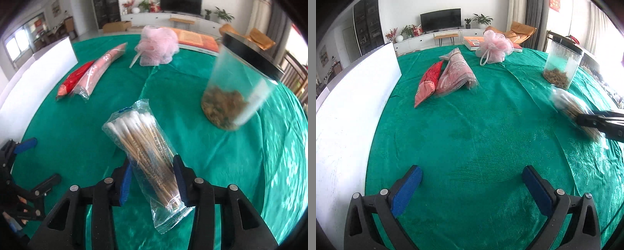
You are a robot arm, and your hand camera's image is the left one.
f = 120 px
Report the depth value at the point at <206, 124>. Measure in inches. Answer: 5.7 in
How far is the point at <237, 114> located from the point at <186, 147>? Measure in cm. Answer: 7.5 cm
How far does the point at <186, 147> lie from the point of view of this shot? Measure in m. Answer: 0.132 m
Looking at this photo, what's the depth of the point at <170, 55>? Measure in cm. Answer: 20.7 cm
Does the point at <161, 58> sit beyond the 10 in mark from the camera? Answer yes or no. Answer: No
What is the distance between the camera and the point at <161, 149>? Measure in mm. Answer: 108 mm
